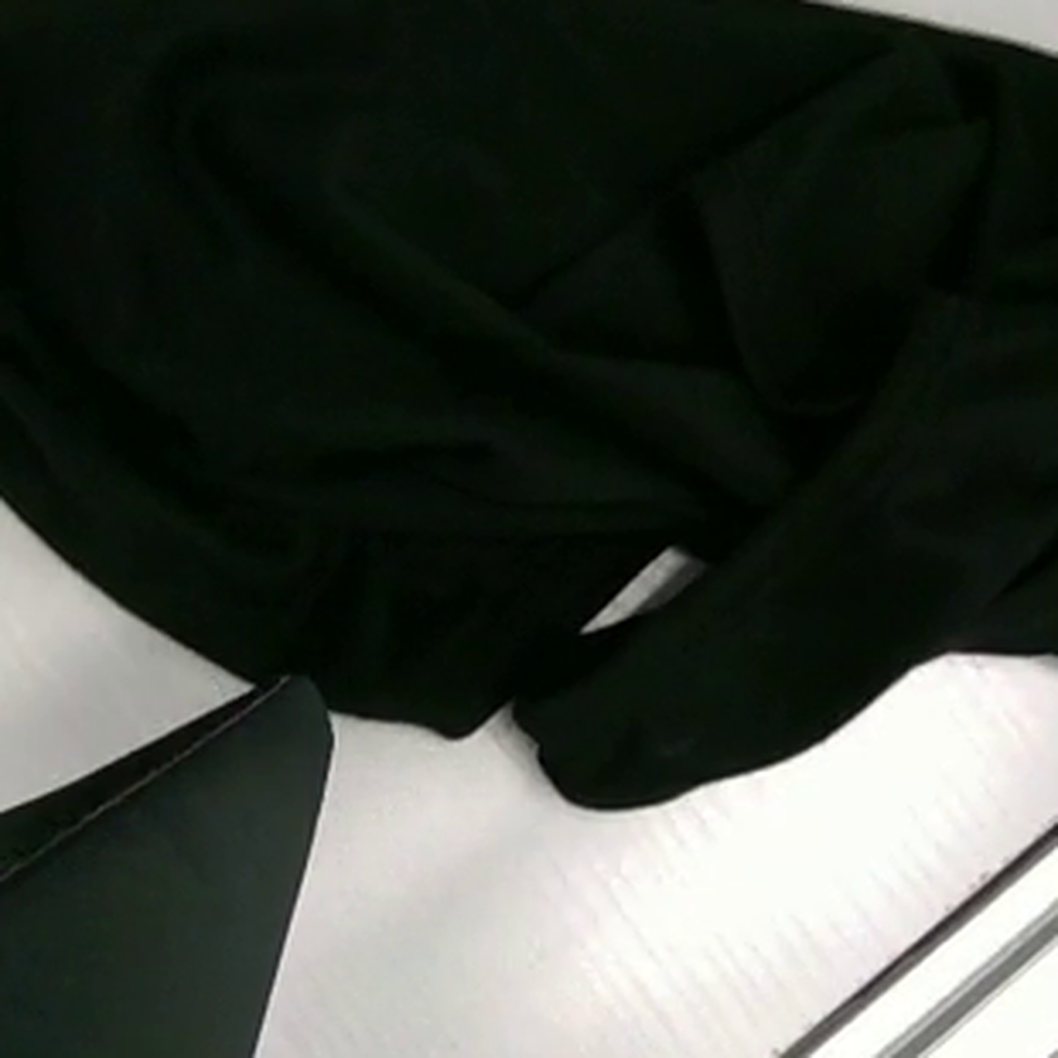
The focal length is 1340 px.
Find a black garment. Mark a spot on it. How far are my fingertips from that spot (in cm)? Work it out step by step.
Where the fingertips would meet: pixel (708, 708), depth ≈ 14.9 cm
Black garment: pixel (380, 257), depth ≈ 25.8 cm
Forward = object depth - fingertip depth = 25.8 - 14.9 = 10.9 cm
Right of the fingertips ≈ -6.5 cm
Down from the fingertips ≈ -7.4 cm
Straight-line distance = √(forward² + right² + down²) = √(10.9² + (-6.5)² + (-7.4)²) = 14.7 cm
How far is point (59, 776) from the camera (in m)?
0.274
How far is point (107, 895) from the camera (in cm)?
9.9
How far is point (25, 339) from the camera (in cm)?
25.0
